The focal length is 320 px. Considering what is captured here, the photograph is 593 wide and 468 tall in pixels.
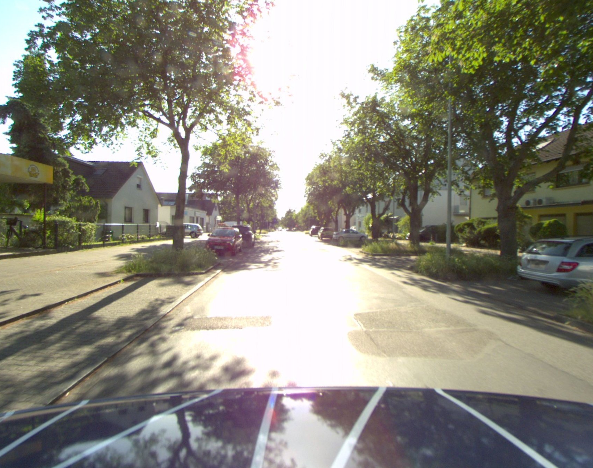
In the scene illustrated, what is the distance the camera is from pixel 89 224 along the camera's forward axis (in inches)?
641

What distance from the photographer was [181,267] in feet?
33.2

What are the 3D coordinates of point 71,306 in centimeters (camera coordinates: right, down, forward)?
(-437, 140, 589)

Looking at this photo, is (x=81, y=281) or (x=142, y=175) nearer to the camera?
(x=81, y=281)

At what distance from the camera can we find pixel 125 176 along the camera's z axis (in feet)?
76.8

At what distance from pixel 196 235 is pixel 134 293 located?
74.8ft

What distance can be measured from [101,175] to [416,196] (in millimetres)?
22673

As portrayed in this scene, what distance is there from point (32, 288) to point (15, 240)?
10.0 meters

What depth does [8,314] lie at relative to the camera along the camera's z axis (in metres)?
5.14

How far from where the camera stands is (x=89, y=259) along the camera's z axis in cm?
1193

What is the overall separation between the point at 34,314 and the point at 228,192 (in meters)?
27.2

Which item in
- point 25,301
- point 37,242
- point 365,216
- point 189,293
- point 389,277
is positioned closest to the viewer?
point 25,301

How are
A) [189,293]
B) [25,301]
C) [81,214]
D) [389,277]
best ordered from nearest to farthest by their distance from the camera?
[25,301] < [189,293] < [389,277] < [81,214]

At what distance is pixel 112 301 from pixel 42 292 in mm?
1600

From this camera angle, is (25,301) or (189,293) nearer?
(25,301)

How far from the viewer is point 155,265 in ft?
33.9

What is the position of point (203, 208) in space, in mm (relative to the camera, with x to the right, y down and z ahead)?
(-17043, -4691, 56342)

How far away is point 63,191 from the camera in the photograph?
15278mm

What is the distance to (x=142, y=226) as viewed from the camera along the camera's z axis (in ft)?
86.6

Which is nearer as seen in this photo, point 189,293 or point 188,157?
point 189,293

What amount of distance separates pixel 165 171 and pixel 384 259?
37.0ft

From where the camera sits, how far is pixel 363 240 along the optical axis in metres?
27.6

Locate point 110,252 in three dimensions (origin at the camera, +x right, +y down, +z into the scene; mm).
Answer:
(-8983, 898, 14755)
